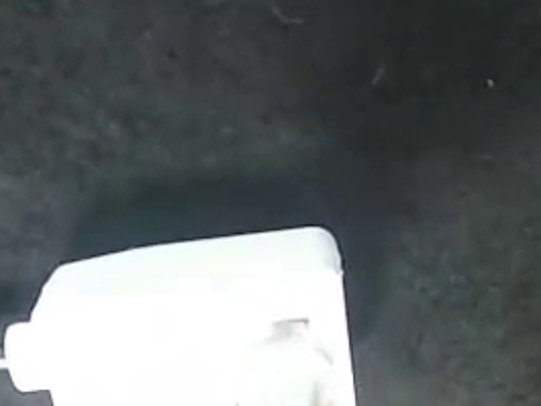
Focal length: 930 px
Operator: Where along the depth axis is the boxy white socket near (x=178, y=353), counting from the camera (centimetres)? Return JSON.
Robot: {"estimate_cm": 14.7}
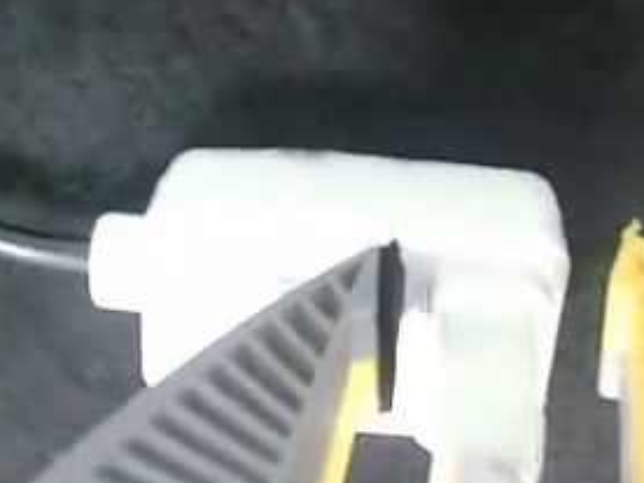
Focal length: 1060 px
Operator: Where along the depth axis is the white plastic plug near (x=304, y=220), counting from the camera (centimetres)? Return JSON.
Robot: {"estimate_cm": 12.8}
